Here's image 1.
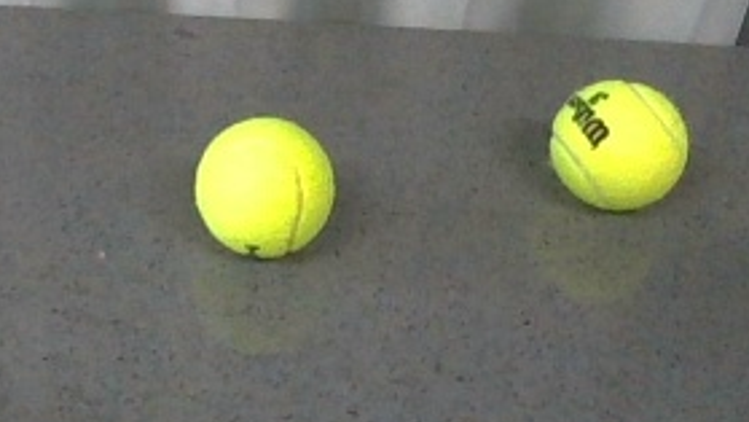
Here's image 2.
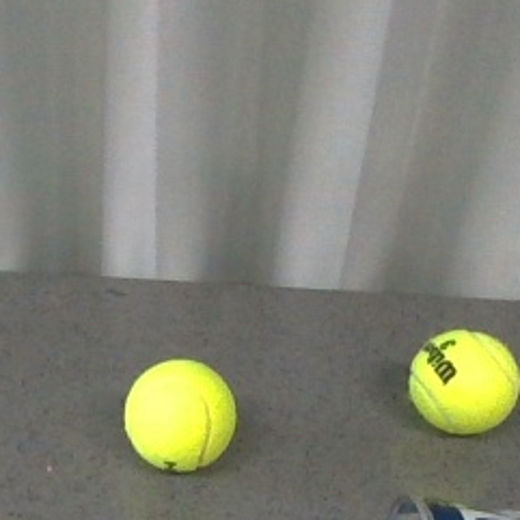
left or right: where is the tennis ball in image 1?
right
